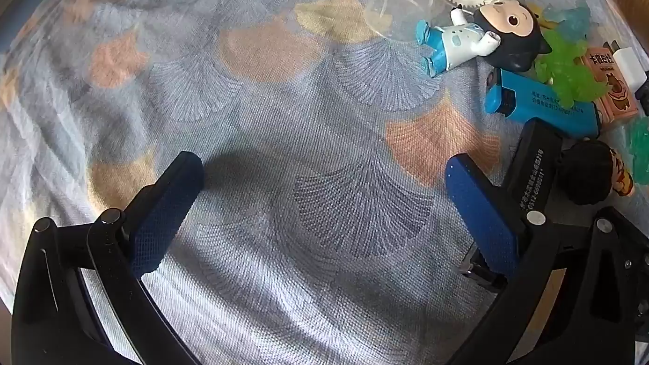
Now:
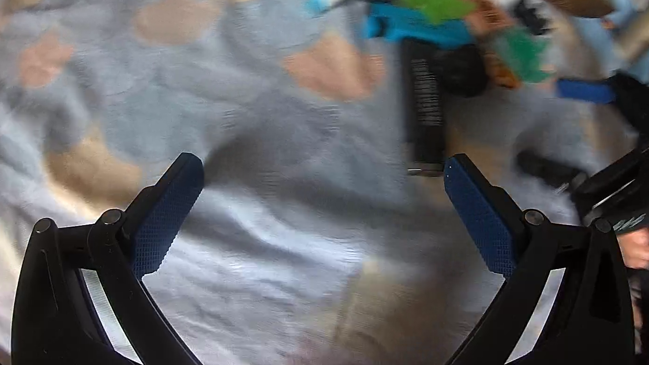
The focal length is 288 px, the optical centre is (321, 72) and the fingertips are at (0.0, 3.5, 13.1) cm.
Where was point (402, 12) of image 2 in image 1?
[529, 86]
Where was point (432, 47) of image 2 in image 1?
[554, 134]
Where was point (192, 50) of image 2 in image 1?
[279, 92]
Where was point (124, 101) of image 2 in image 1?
[189, 132]
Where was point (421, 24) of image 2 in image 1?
[547, 103]
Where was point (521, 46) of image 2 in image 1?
[642, 140]
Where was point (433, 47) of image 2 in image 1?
[556, 135]
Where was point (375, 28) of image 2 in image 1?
[496, 101]
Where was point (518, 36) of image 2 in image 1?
[641, 127]
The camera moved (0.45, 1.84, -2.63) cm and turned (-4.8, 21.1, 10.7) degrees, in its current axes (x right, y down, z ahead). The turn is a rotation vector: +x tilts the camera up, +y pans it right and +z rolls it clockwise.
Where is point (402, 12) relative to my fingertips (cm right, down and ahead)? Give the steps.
Same point in image 1: (529, 86)
Lens distortion: noticeable, but triangulation still works here
With the camera's turn undone = (529, 86) rotated by (4.8, -21.1, -10.7) degrees = (395, 38)
Parallax in y = 38 − 12 = 26 px
Pixels from centre = 38 − 72 = -34 px
Depth = (focal length × move down − pixels from centre × move ahead) / parallax = (288 × 1.84 − (-34) × (-2.63)) / 26 = (529.92 − 89.42) / 26 = 440.5 / 26 = 16.9 cm
Right of the camera ≈ 5.0 cm
Down from the camera ≈ -3.7 cm
Offset = (right, down, depth) − fingertips = (5.0, -3.7, 16.9) − (0.0, 3.5, 13.1) = (5.0, -7.2, 3.8) cm
Between the fingers? no
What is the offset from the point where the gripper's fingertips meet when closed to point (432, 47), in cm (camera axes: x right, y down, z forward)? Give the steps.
Same point in image 1: (554, 134)
Lens distortion: too large to triangulate
Depth ≈ 16.5 cm
Right of the camera ≈ 6.7 cm
Down from the camera ≈ -1.6 cm
Offset = (right, down, depth) − fingertips = (6.7, -1.6, 16.5) − (0.0, 3.5, 13.1) = (6.7, -5.1, 3.4) cm
Between the fingers? no
